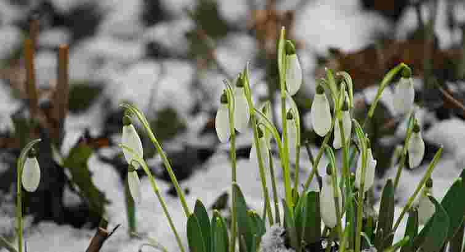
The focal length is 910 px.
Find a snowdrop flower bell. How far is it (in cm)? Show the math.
Position in the image: (329, 201)
Edges: (327, 166), (329, 227)
Span in pixels = √((329 − 327)² + (227 − 166)²) = 61 px
Actual span ≈ 2.3 cm
Distance from the camera = focal length × actual span / span in pixels = 910 × 2.3 / 61 = 34.3 cm
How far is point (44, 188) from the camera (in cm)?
46.5
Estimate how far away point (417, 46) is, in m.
0.581
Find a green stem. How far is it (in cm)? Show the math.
Position in the image: (160, 153)
Edges: (127, 103), (190, 214)
Span in pixels = √((190 − 127)² + (214 − 103)²) = 128 px
Actual span ≈ 5.0 cm
Distance from the camera = focal length × actual span / span in pixels = 910 × 5.0 / 128 = 35.5 cm
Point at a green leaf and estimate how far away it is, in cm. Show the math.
Position in the image: (85, 177)
Edges: (72, 147), (100, 215)
Span in pixels = √((100 − 72)² + (215 − 147)²) = 74 px
Actual span ≈ 3.7 cm
Distance from the camera = focal length × actual span / span in pixels = 910 × 3.7 / 74 = 45.5 cm
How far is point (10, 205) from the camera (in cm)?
48.4
